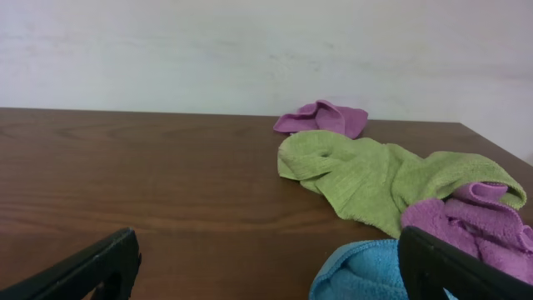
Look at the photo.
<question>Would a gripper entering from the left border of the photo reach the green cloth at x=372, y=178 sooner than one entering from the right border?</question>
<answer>no</answer>
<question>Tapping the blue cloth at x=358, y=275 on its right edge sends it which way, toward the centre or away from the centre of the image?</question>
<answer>toward the centre</answer>
